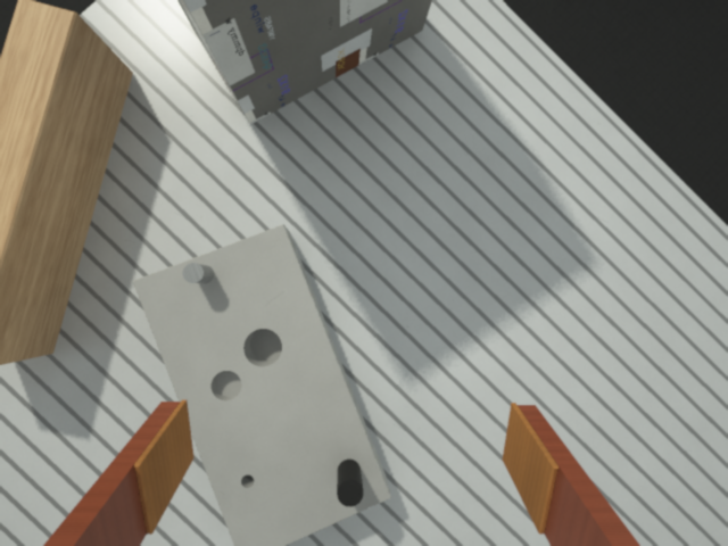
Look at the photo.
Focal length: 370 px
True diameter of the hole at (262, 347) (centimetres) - 2 centimeters
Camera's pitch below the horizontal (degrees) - 85°
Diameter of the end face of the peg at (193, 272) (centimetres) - 1 centimeter
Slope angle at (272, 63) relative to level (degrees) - 90°
